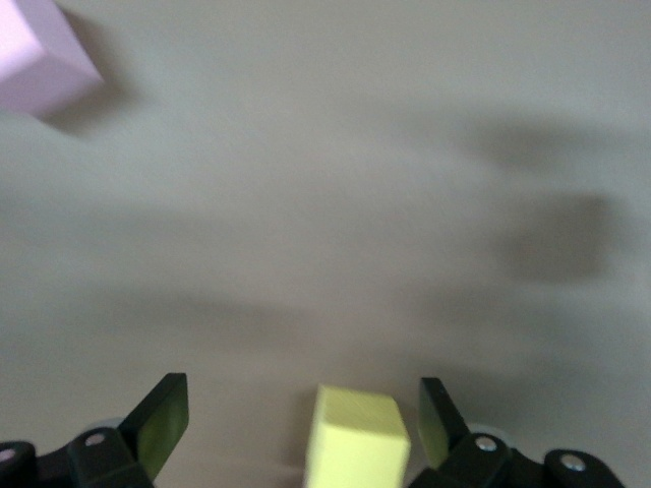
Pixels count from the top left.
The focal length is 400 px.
Gripper fingertips — closer to the pink block near (48, 71) or the yellow block near (358, 449)?
A. the yellow block
B. the pink block
-> A
